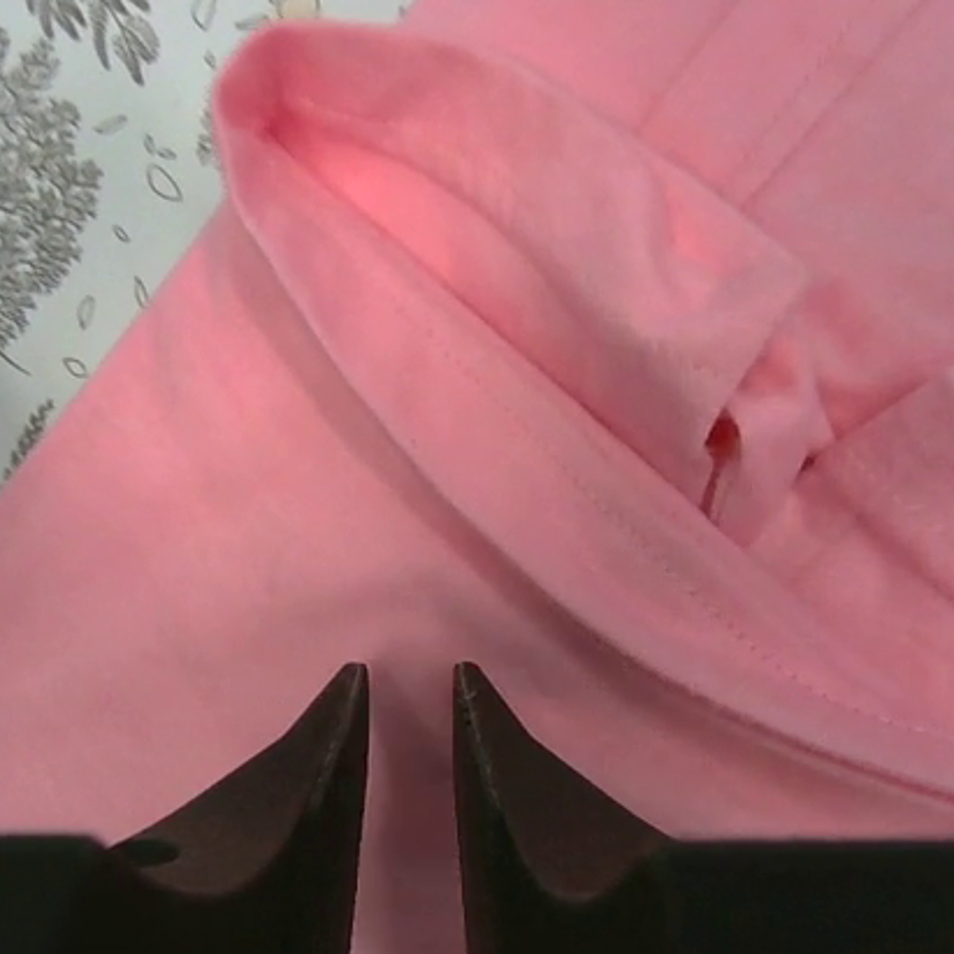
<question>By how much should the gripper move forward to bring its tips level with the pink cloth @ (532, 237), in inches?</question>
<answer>2</answer>
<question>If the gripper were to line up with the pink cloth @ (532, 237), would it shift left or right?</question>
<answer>right</answer>
